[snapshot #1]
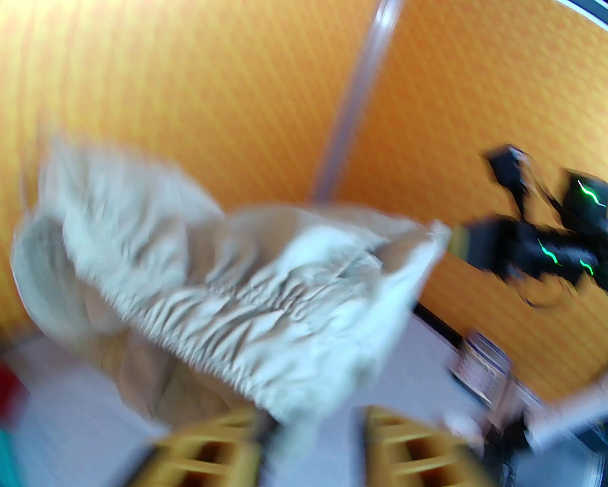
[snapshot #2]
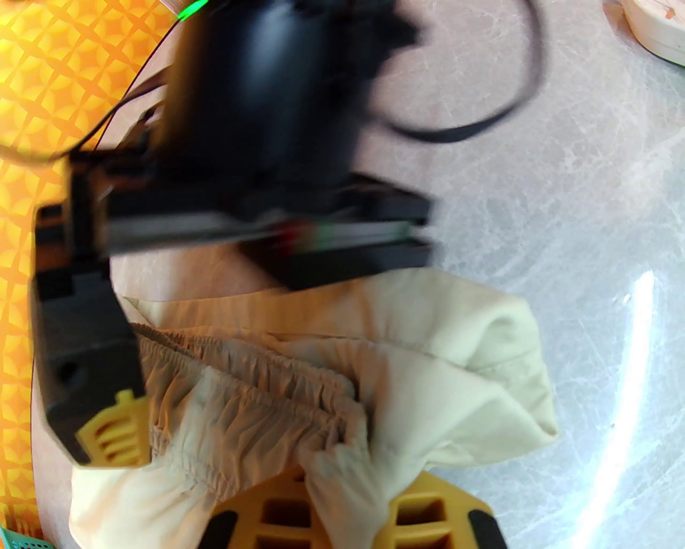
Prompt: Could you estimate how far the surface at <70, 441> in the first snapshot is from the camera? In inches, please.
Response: 12.1

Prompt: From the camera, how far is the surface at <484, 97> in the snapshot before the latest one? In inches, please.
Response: 21.7

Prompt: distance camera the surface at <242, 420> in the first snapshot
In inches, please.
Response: 3.0

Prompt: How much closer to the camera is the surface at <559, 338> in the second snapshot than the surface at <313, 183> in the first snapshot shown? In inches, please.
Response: 30.7

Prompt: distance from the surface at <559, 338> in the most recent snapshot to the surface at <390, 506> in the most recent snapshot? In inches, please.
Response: 3.9

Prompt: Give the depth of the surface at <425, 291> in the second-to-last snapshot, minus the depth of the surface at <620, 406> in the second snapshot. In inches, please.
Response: 27.2

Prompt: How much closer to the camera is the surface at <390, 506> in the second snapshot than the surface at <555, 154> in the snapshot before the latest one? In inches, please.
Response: 16.0

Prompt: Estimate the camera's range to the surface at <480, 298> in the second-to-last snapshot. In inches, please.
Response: 27.1

